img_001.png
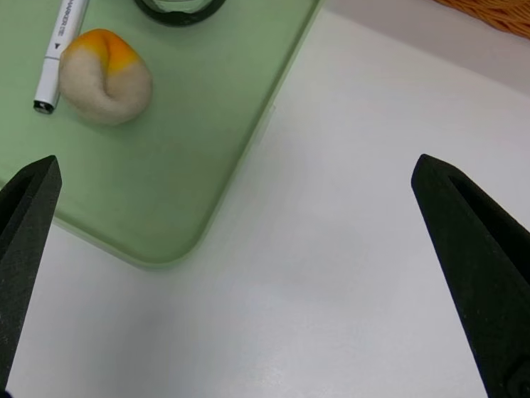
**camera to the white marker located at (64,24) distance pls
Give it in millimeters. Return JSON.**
{"result_mm": 309}

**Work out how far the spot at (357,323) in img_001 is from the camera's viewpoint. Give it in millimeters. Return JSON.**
{"result_mm": 312}

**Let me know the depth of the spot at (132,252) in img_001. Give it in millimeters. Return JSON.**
{"result_mm": 301}

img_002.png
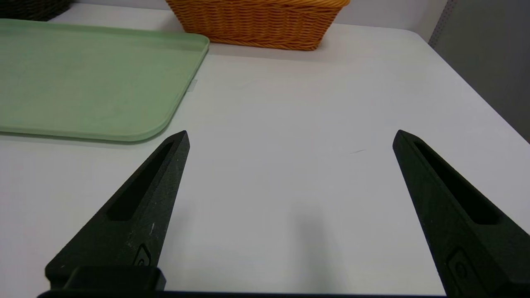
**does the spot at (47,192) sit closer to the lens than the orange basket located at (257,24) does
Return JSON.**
{"result": true}

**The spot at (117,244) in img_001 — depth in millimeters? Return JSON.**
{"result_mm": 300}

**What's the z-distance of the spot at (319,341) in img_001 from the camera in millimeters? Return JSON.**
{"result_mm": 307}

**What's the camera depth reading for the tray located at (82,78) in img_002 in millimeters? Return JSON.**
{"result_mm": 334}

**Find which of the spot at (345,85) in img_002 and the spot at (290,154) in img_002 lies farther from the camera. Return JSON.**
{"result": "spot at (345,85) in img_002"}

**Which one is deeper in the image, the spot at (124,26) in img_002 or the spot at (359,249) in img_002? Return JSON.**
{"result": "spot at (124,26) in img_002"}

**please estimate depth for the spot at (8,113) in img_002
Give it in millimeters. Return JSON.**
{"result_mm": 278}

